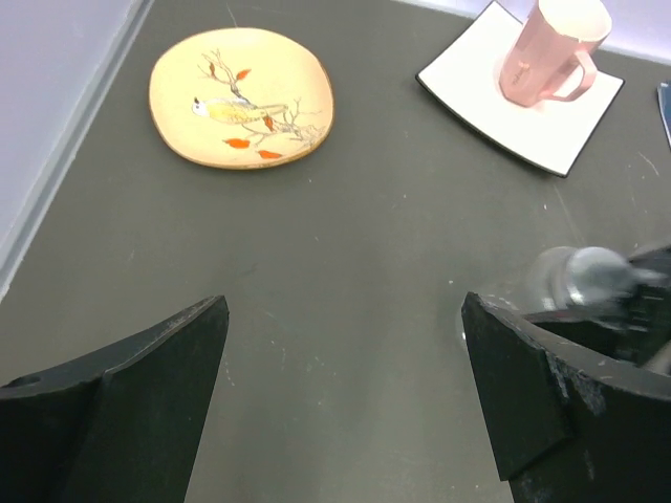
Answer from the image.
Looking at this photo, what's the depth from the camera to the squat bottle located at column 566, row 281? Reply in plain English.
The squat bottle located at column 566, row 281 lies at roughly 9.7 inches from the camera.

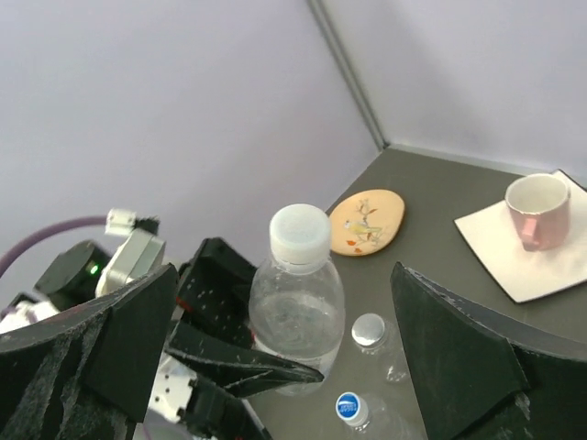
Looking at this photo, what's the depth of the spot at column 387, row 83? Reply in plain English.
The spot at column 387, row 83 lies at roughly 34.6 inches from the camera.

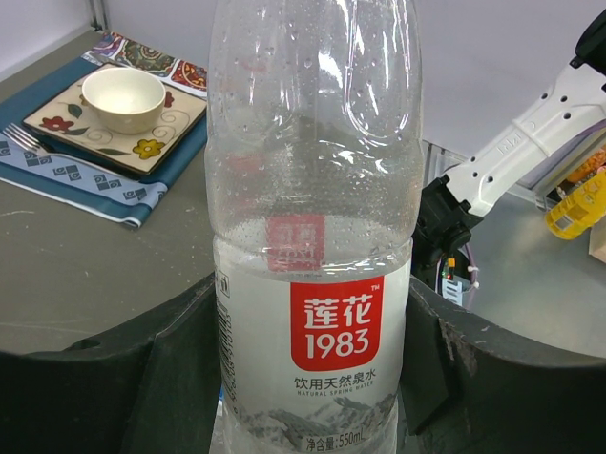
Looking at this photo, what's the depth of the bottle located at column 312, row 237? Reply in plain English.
The bottle located at column 312, row 237 lies at roughly 3.6 inches from the camera.

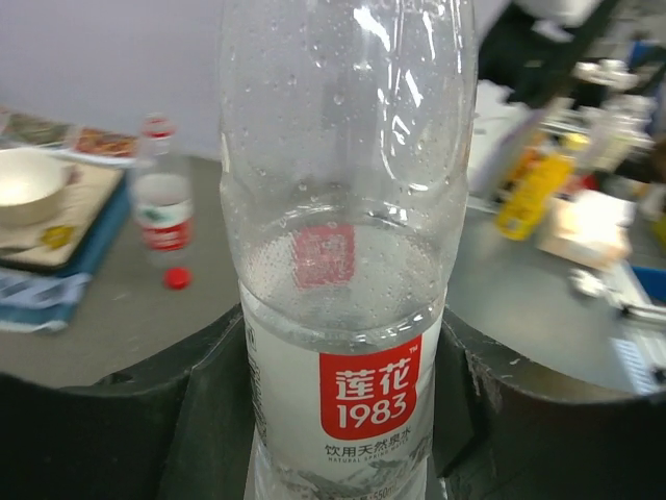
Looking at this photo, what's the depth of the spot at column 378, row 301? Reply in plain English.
The spot at column 378, row 301 lies at roughly 3.3 inches from the camera.

